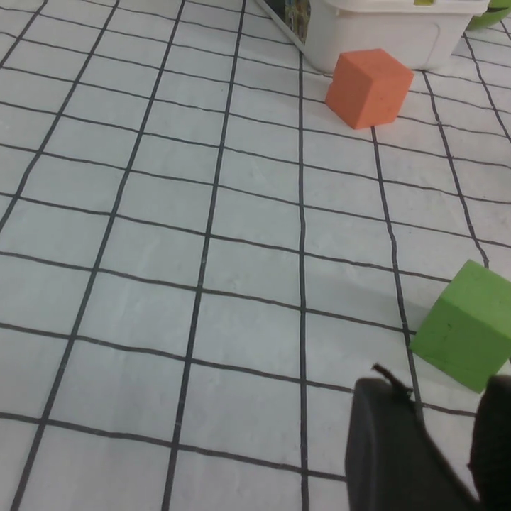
Question: Compute the norm of the vector from the orange cube at pixel column 367, row 87 to the box at pixel column 385, row 28. Use inches. Just the number.
Answer: 2.8

Question: For a two-finger grasp, how wide is the orange cube at pixel column 367, row 87? Use inches. Just the number.
Answer: 1.9

Question: distance from camera to the box? Use inches. Just the number.
Answer: 17.3

Question: Need the closer of the orange cube at pixel column 367, row 87 and the green cube at pixel column 474, row 322 to the camera.
Answer: green cube

